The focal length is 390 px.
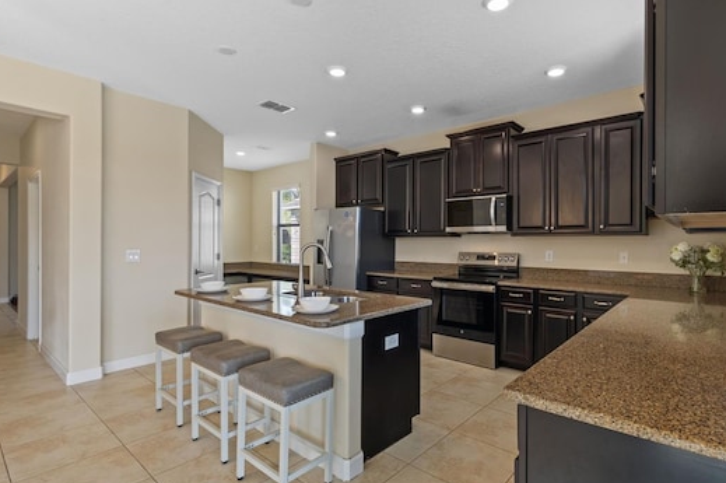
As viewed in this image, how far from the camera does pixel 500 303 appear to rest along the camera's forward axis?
3.91 metres

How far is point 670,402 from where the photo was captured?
87 cm

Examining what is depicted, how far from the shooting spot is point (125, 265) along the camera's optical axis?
4.14 metres

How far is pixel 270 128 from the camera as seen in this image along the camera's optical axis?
5.18m

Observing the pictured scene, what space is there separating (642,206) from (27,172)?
719 cm

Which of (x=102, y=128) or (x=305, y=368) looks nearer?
(x=305, y=368)

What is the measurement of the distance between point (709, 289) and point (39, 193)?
6864 millimetres

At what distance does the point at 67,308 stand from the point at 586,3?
4.85m

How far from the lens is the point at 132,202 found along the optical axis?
164 inches

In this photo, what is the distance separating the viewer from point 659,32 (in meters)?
0.85

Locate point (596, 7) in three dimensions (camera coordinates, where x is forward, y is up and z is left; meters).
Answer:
(2.32, 1.45, -1.46)

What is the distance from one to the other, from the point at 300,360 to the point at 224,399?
47 cm

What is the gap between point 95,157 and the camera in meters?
3.85

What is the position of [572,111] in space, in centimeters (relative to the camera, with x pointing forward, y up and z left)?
(392, 136, -220)

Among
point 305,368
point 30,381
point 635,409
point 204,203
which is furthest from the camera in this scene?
point 204,203

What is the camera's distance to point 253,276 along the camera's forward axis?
734 centimetres

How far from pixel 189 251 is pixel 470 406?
3489mm

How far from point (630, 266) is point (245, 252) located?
6.71 meters

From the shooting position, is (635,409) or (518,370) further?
(518,370)

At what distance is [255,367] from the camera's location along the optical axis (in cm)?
223

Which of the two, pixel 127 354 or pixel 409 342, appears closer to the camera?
pixel 409 342

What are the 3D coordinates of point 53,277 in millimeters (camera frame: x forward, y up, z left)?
(4222, -376, 3166)

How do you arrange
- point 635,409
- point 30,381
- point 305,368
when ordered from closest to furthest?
1. point 635,409
2. point 305,368
3. point 30,381
